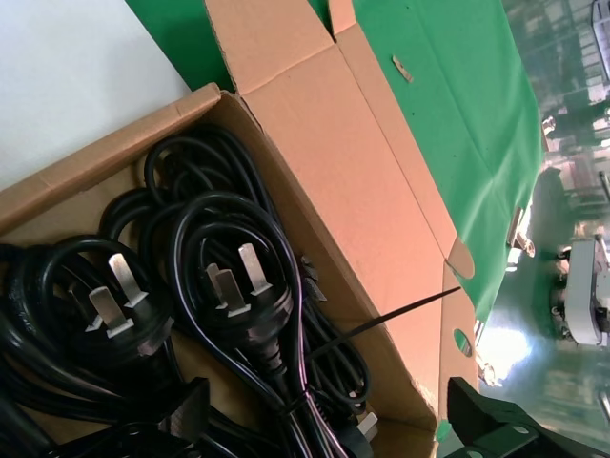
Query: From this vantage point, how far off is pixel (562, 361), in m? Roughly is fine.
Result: 3.12 metres.
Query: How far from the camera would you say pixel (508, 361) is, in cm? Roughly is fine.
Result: 253 centimetres.
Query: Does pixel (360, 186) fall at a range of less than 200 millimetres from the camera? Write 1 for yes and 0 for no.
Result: 0
